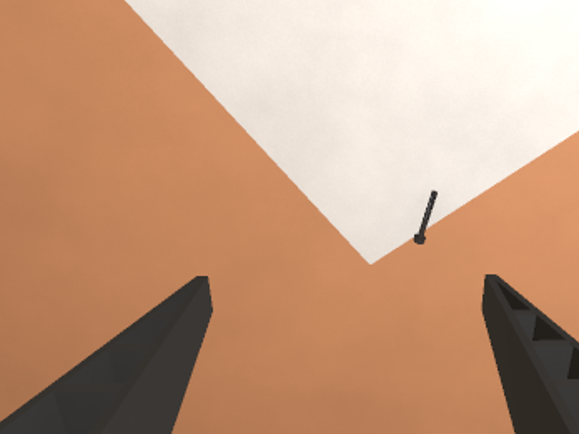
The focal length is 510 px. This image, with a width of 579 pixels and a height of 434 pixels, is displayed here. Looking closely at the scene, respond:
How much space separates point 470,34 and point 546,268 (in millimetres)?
126

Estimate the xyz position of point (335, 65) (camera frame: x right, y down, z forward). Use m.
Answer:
(0.020, -0.064, 0.209)

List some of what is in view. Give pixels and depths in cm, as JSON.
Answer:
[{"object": "bolt", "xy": [420, 235], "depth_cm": 23.7}]

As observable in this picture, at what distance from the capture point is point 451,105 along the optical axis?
208 millimetres

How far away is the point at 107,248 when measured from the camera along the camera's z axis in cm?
27.6

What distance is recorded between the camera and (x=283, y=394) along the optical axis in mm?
310

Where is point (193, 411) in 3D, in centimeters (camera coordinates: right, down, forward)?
(-5.4, 11.5, 32.7)

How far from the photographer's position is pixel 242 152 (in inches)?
9.37

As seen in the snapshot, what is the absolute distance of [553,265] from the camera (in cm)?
24.0

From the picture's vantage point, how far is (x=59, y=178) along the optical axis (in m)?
0.260

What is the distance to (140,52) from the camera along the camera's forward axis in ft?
0.731

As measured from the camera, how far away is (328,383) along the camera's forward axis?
30.1cm
